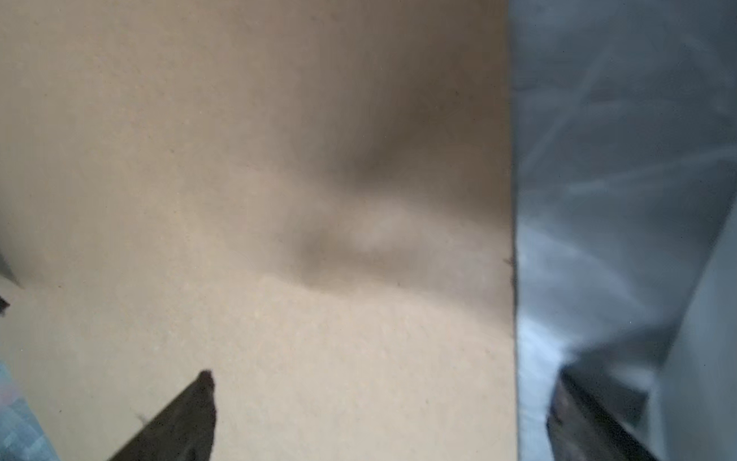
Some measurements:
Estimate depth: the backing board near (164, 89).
9.7 cm.

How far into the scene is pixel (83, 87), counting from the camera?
10.7 cm.

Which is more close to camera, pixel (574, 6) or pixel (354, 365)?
Pixel (574, 6).

